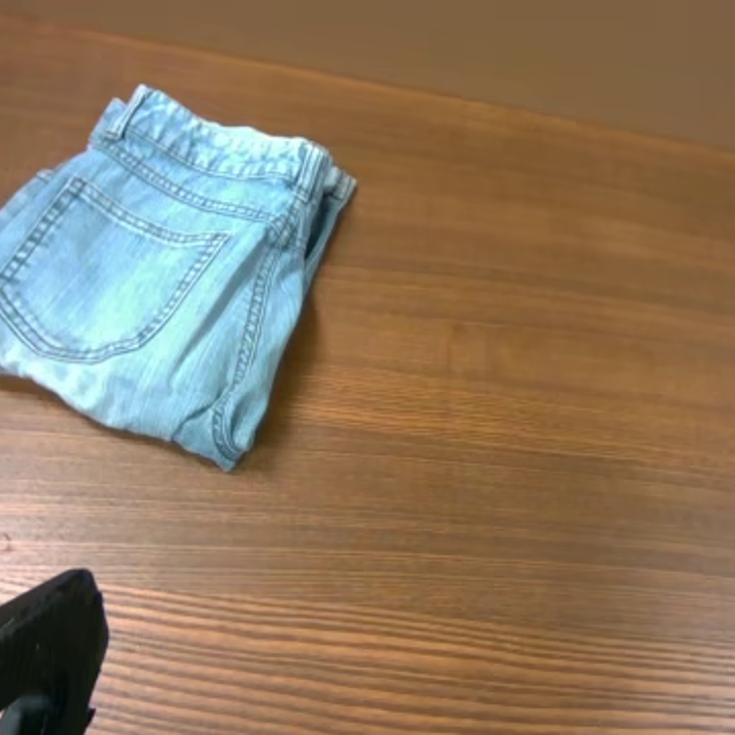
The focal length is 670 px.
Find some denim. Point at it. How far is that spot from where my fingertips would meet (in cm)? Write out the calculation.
Where the fingertips would meet: pixel (423, 603), depth ≈ 9.5 cm
Denim: pixel (117, 295), depth ≈ 44.2 cm
Ahead = object depth - fingertip depth = 44.2 - 9.5 = 34.7 cm
Right of the fingertips ≈ -20.8 cm
Down from the fingertips ≈ -8.3 cm
Total distance = √(ahead² + right² + down²) = √(34.7² + (-20.8)² + (-8.3)²) = 41.3 cm
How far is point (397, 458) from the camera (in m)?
0.45
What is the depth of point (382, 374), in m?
0.48
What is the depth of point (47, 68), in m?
0.57
